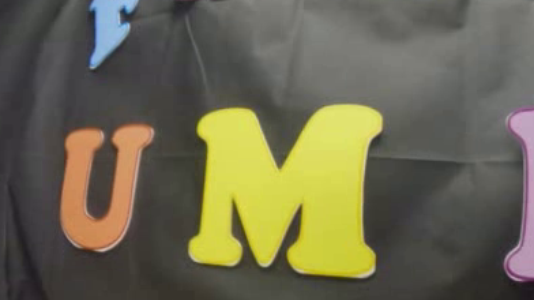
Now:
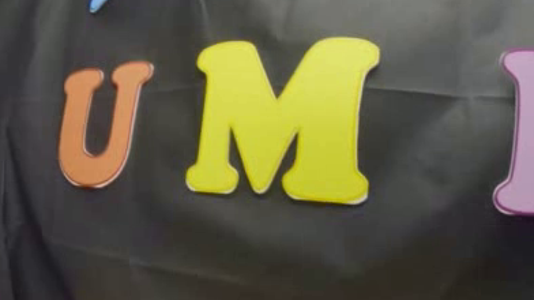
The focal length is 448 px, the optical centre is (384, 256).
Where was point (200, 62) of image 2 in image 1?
[201, 129]
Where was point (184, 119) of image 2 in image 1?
[186, 188]
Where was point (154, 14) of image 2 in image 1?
[154, 75]
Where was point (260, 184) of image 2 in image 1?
[265, 257]
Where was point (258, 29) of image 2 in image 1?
[258, 95]
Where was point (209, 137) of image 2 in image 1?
[211, 207]
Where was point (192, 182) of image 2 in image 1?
[195, 253]
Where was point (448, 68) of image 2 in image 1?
[453, 133]
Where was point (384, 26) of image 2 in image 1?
[386, 91]
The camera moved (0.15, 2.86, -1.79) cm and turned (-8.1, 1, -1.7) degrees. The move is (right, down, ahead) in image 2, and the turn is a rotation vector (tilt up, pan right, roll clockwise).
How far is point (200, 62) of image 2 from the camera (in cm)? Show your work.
Match in image 1: (201, 129)
Lens distortion: too large to triangulate
Estimated depth ≈ 73.0 cm
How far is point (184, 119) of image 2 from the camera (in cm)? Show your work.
Match in image 1: (186, 188)
Lens distortion: too large to triangulate
Estimated depth ≈ 76.6 cm
